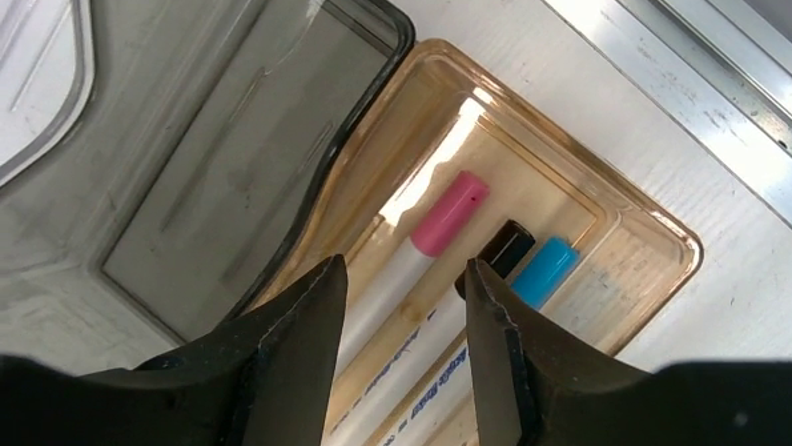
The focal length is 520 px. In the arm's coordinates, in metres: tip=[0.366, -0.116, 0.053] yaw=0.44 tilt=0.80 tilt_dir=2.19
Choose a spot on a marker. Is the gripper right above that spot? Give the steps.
Marker: at (415, 356)
Spot straight below the gripper: (422, 254)
Offset right in the image ≈ -0.003 m
Offset up in the image ≈ -0.037 m
Image right, in the arm's axes = (cos(yaw), sin(yaw)) = (cos(0.44), sin(0.44)) = (0.905, 0.426)
Image up, in the arm's axes = (-sin(yaw), cos(yaw)) = (-0.426, 0.905)
Move = offset right * image right + offset up * image up = -0.003 * (0.905, 0.426) + (-0.037) * (-0.426, 0.905) = (0.013, -0.035) m
Goal = tip + move = (0.366, -0.116) + (0.013, -0.035) = (0.379, -0.151) m
Length of the move = sqrt(0.013^2 + (-0.035)^2) = 0.037 m
Lined up (within 0.02 m)? 0.037 >= 0.02, so no
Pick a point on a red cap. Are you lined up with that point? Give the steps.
Red cap: at (454, 209)
Spot straight below the gripper: (422, 254)
Offset right in the image ≈ 0.010 m
Offset up in the image ≈ 0.015 m
Image right, in the arm's axes = (cos(yaw), sin(yaw)) = (cos(0.44), sin(0.44)) = (0.905, 0.426)
Image up, in the arm's axes = (-sin(yaw), cos(yaw)) = (-0.426, 0.905)
Move = offset right * image right + offset up * image up = 0.010 * (0.905, 0.426) + 0.015 * (-0.426, 0.905) = (0.003, 0.018) m
Goal = tip + move = (0.366, -0.116) + (0.003, 0.018) = (0.369, -0.098) m
Length of the move = sqrt(0.003^2 + 0.018^2) = 0.018 m
Lined up (within 0.02 m)? 0.018 < 0.02, so yes
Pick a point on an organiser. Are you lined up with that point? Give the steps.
Organiser: at (442, 120)
Spot straight below the gripper: (422, 254)
Offset right in the image ≈ 0.004 m
Offset up in the image ≈ 0.046 m
Image right, in the arm's axes = (cos(yaw), sin(yaw)) = (cos(0.44), sin(0.44)) = (0.905, 0.426)
Image up, in the arm's axes = (-sin(yaw), cos(yaw)) = (-0.426, 0.905)
Move = offset right * image right + offset up * image up = 0.004 * (0.905, 0.426) + 0.046 * (-0.426, 0.905) = (-0.016, 0.043) m
Goal = tip + move = (0.366, -0.116) + (-0.016, 0.043) = (0.350, -0.073) m
Length of the move = sqrt((-0.016)^2 + 0.043^2) = 0.046 m
Lined up (within 0.02 m)? 0.046 >= 0.02, so no
